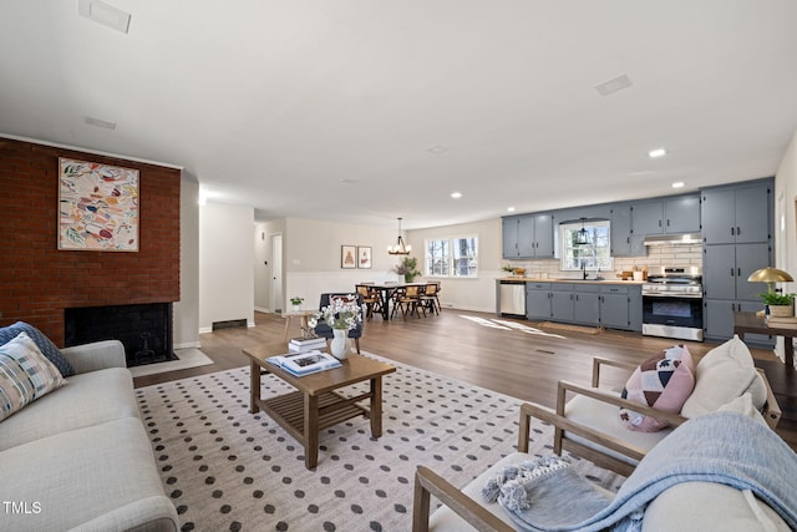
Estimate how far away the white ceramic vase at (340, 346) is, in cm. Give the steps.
Edge pixels: (342, 328), (340, 361)
True size ≈ 25.3 cm
Apparent size = √((342 − 340)² + (361 − 328)²) = 33 px
Focal length ≈ 340 px
Depth = focal length × true size ÷ apparent size = 340 × 25.3 ÷ 33 = 260.7 cm
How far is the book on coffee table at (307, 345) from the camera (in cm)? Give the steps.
Edge pixels: (287, 346), (326, 343)
True size ≈ 32.5 cm
Apparent size = √((326 − 287)² + (346 − 343)²) = 39 px
Depth = focal length × true size ÷ apparent size = 340 × 32.5 ÷ 39 = 283.3 cm
